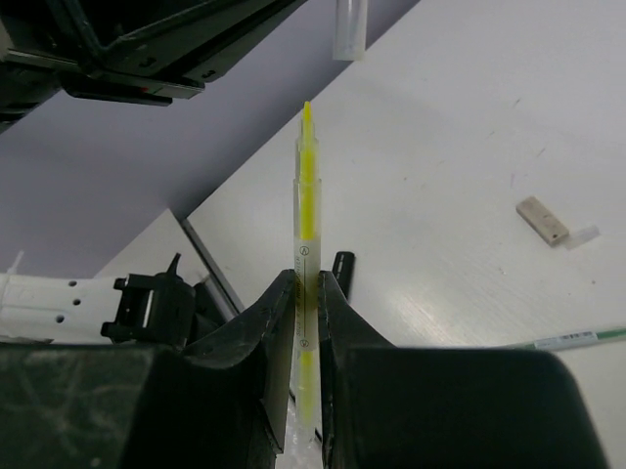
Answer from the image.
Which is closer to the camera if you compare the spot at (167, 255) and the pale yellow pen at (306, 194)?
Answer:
the pale yellow pen at (306, 194)
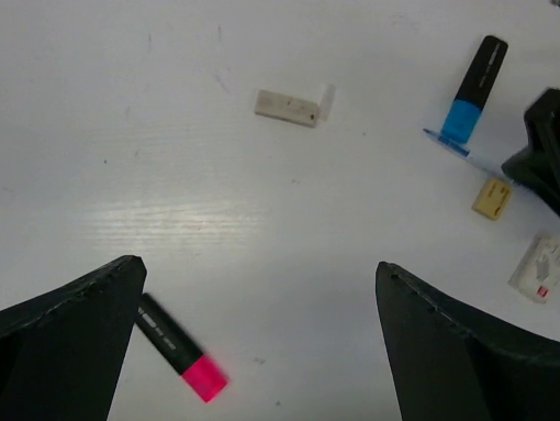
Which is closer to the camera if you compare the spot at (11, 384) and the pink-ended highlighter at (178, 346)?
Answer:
the spot at (11, 384)
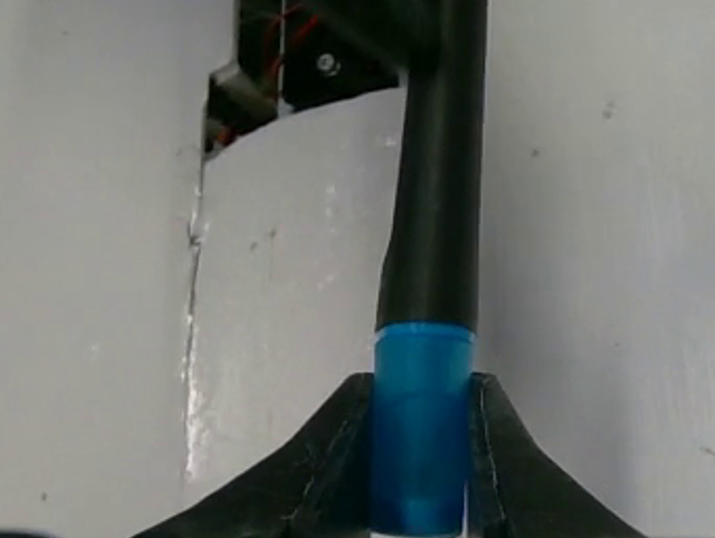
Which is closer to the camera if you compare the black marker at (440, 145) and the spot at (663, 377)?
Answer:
the black marker at (440, 145)
